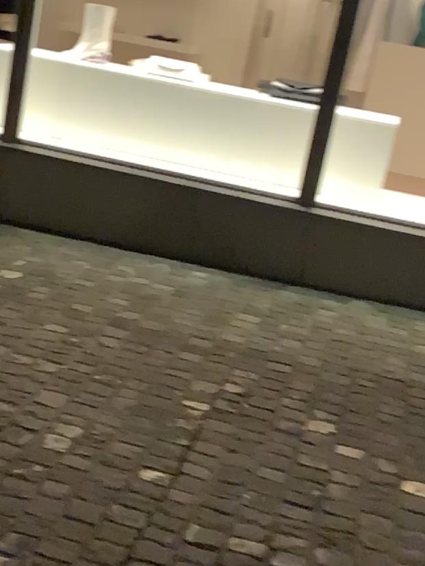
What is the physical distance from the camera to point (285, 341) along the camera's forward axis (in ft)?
14.4

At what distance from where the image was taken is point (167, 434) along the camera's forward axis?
3.34 metres

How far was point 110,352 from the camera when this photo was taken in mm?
3912

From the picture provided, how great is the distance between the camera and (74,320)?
164 inches

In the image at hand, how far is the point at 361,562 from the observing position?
2811mm

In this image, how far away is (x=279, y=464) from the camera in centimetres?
329

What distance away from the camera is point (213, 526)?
2852mm

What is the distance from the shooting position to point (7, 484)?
2.84 metres
